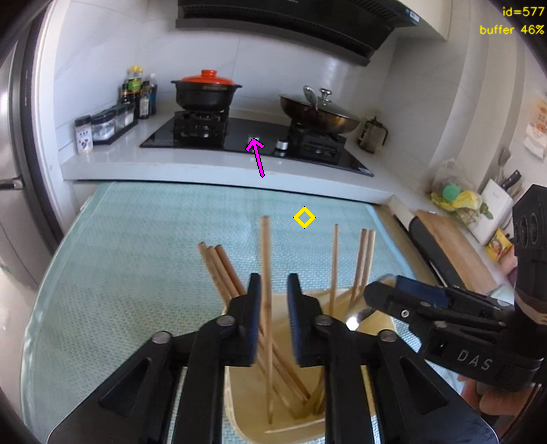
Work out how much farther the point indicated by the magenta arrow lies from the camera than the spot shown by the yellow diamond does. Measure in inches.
3.9
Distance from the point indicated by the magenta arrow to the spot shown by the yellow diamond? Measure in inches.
11.2
